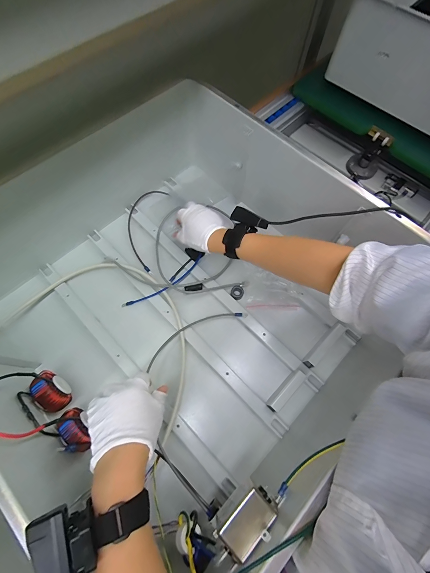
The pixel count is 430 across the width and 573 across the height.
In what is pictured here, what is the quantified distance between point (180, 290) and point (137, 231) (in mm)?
201

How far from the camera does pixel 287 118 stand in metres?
1.01

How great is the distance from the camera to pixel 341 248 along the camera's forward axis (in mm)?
396

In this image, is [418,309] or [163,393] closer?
[418,309]

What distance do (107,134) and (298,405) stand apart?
0.71 m

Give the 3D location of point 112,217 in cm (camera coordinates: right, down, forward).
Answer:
(-26.7, -17.8, 69.4)

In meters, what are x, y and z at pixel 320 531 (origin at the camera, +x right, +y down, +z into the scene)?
(0.096, 0.224, 0.244)

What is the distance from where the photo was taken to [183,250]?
2.102 ft

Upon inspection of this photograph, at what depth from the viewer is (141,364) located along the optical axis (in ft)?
1.75

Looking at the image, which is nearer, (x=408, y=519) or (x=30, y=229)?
(x=408, y=519)

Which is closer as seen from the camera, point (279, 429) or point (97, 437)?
point (97, 437)

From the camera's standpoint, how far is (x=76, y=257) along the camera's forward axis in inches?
24.29

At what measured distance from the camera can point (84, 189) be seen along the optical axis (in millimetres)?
632

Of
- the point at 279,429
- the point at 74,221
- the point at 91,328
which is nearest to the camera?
the point at 279,429

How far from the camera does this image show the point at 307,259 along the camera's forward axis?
414 mm

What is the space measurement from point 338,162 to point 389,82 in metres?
0.27

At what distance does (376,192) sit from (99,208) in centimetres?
95.6

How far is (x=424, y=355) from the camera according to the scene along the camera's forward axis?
24.7cm

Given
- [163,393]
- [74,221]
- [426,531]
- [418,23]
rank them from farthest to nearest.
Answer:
[418,23] > [74,221] > [163,393] > [426,531]

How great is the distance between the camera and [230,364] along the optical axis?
0.54 meters

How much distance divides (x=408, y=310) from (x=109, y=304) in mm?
529

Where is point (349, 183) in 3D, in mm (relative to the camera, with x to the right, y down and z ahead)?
(228, -174, 452)

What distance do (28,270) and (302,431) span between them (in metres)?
0.66
